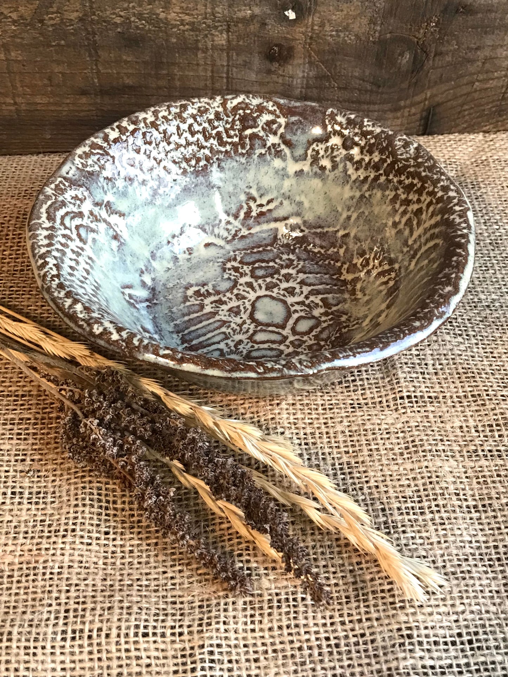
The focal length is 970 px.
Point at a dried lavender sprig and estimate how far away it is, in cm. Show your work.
Position in the image: (203, 472)
Opposite edges: (95, 376), (327, 592)
Apparent size = sqrt((327 - 95)^2 + (592 - 376)^2) = 317 px
True size ≈ 9.7 cm
Depth = focal length * true size / apparent size = 970 * 9.7 / 317 = 29.7 cm
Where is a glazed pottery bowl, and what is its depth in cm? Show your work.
Position in the image: (251, 240)
Opposite edges: (27, 233), (471, 250)
Apparent size = sqrt((471 - 27)^2 + (250 - 233)^2) = 444 px
True size ≈ 16.7 cm
Depth = focal length * true size / apparent size = 970 * 16.7 / 444 = 36.5 cm
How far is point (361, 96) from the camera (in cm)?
45.5
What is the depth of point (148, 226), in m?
0.377
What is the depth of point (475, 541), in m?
0.302
